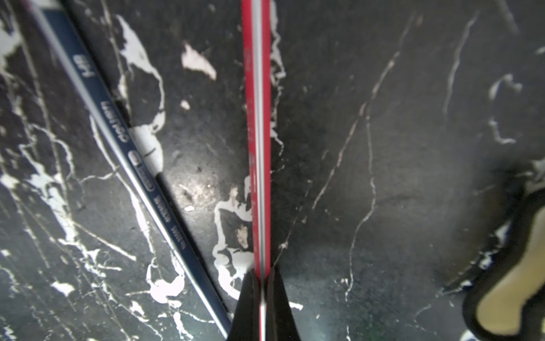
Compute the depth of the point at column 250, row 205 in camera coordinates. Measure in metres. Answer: 0.065
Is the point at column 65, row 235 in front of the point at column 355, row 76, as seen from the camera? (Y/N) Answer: N.
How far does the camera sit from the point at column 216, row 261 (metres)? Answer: 0.076
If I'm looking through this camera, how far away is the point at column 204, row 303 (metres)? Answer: 0.085
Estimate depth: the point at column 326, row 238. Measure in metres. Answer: 0.071
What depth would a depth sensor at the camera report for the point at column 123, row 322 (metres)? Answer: 0.096
